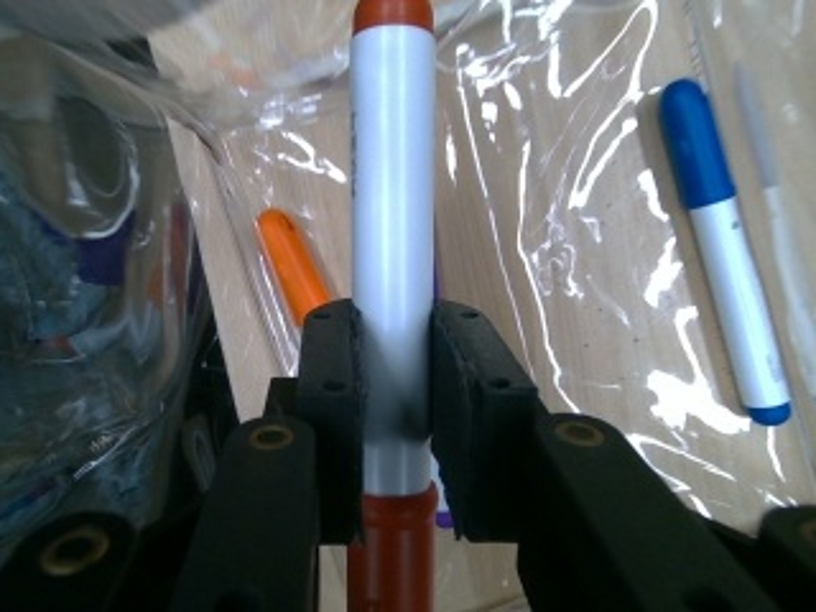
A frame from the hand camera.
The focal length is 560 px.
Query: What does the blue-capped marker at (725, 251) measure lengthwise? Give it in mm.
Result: 134 millimetres
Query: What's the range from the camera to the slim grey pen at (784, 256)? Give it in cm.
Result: 21.6 centimetres
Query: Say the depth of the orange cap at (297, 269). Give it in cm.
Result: 21.7 centimetres
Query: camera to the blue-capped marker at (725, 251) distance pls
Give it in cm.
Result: 20.4 centimetres
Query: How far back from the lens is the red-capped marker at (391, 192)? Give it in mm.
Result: 110 millimetres
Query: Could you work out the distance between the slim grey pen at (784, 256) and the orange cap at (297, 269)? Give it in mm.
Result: 191 millimetres
